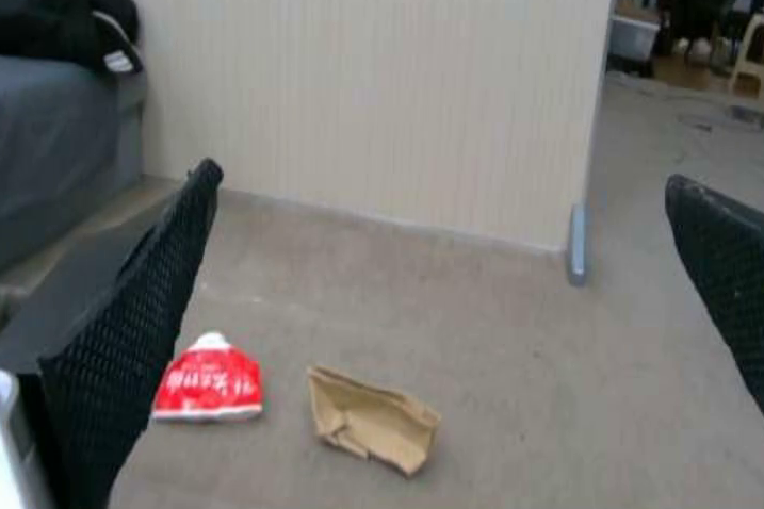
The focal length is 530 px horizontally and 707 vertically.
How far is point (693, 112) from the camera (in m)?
3.081
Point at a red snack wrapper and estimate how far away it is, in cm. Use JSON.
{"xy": [212, 383], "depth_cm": 79.1}
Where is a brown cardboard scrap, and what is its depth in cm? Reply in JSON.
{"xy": [369, 421], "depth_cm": 75.8}
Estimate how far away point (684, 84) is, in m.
3.886
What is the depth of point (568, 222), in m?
1.345
